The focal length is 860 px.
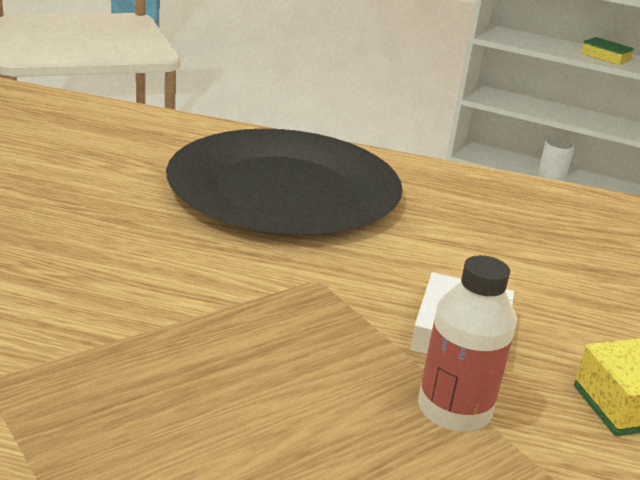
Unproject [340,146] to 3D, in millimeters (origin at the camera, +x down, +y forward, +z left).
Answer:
(-105, 965, -23)

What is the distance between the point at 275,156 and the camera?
37.27 inches

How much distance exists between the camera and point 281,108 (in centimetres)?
316.3

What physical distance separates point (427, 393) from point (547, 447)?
3.52 inches

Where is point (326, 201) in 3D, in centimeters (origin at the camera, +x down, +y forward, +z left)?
(-3.9, 86.5, -0.7)

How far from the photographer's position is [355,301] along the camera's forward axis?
0.721 m

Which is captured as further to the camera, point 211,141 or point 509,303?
point 211,141

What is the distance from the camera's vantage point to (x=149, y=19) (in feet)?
7.871

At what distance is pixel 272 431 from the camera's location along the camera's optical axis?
1.884 feet

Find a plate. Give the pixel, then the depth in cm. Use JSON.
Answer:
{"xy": [284, 181], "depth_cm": 89.5}

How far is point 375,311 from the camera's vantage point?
711 millimetres

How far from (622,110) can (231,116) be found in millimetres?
1338

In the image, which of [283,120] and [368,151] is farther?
[283,120]

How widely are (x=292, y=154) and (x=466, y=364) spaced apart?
0.444m

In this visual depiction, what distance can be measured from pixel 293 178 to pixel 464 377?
38.9 centimetres

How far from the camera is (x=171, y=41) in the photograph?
3713 mm

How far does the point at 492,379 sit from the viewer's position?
0.575 m
